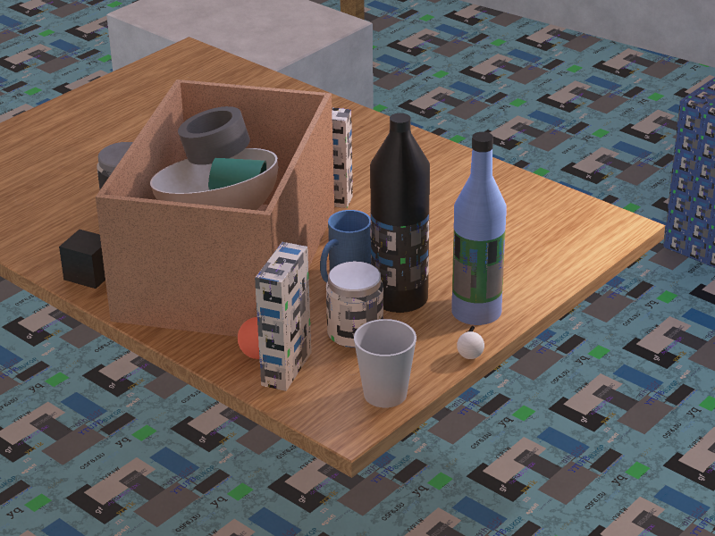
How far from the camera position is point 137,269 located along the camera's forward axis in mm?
2308

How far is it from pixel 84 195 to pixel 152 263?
0.441 metres

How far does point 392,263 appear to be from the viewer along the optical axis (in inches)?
91.97

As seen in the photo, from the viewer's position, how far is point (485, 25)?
16.974 feet

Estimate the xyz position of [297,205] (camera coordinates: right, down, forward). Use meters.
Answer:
(-0.091, -0.095, 2.361)

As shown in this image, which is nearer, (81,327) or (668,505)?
(668,505)

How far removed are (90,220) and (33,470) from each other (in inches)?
36.27

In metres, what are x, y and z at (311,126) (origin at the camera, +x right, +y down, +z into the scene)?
(-0.071, -0.219, 2.421)

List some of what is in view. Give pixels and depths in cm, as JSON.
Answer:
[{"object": "jar", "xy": [352, 300], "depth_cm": 225.8}, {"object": "bottle", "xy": [400, 217], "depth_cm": 228.9}]

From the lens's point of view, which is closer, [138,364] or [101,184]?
[101,184]

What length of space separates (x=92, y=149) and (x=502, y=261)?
878 millimetres

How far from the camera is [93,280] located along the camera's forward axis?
2440mm

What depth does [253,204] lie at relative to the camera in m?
2.357

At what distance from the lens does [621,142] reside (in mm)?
4503

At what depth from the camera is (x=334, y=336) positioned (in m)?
2.306

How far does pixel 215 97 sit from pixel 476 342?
2.066 ft

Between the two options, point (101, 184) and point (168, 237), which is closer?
point (168, 237)

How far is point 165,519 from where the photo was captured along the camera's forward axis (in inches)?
126.40
